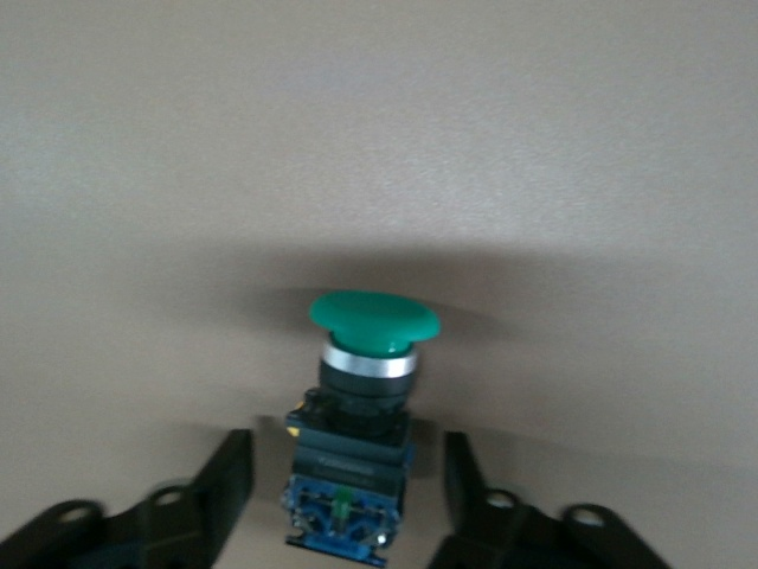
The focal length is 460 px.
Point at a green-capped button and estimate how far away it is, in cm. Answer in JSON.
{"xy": [374, 325], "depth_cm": 13.0}
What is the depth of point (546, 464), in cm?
15.4
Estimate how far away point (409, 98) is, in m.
0.15
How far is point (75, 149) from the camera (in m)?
0.16
